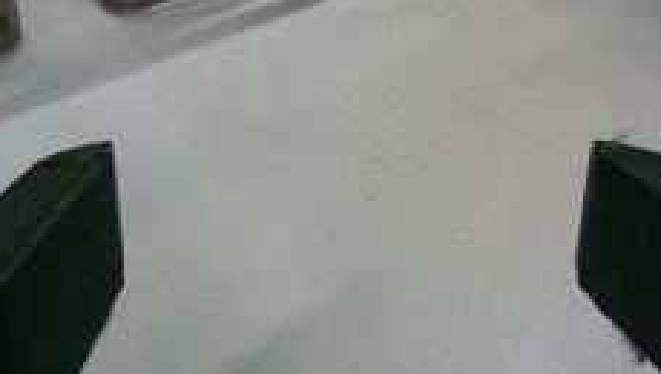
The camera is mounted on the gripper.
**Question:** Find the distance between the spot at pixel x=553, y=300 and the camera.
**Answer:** Approx. 182 millimeters

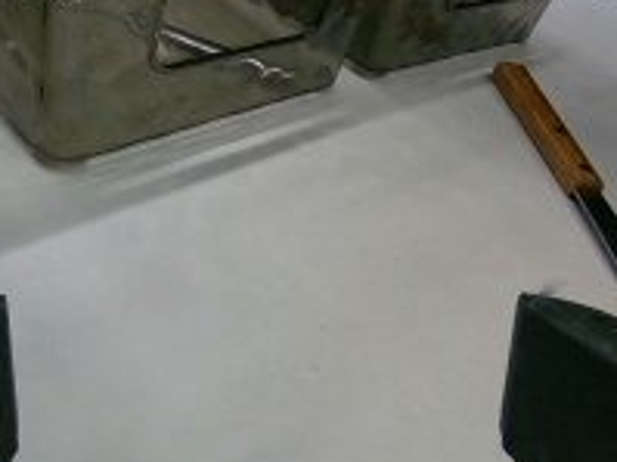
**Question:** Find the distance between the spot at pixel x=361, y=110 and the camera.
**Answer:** Approx. 309 millimeters

